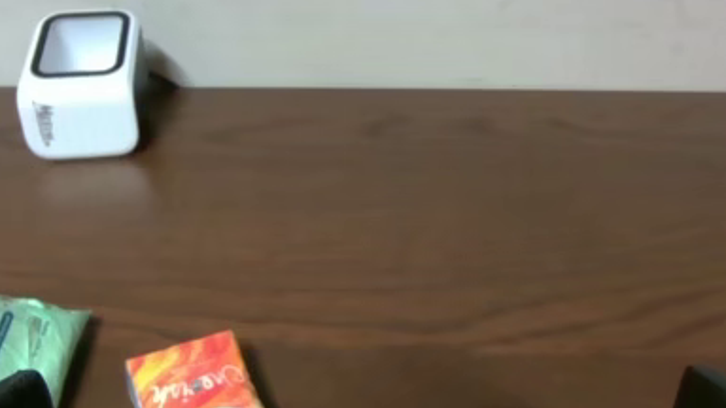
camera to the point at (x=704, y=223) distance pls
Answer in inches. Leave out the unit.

16.1

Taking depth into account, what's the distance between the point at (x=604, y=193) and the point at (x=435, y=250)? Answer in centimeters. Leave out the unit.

14.3

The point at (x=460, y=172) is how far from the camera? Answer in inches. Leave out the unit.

18.3

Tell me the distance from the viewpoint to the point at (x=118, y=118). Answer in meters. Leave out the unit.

0.463

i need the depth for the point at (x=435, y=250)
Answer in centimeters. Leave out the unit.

38.8

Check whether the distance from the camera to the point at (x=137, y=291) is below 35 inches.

yes

